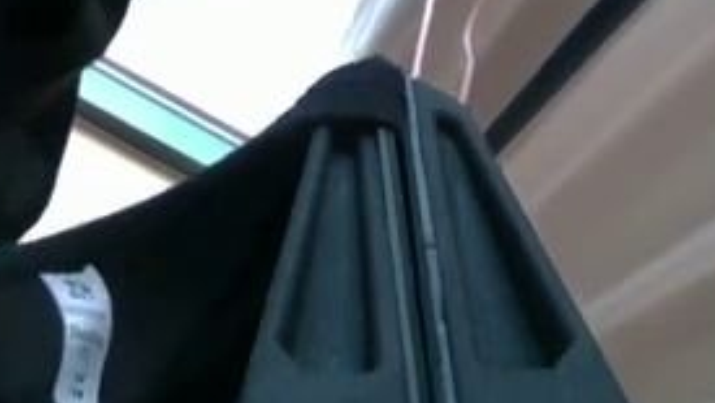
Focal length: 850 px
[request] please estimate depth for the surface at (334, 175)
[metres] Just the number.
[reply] 0.11
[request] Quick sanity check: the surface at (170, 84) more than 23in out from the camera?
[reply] Yes
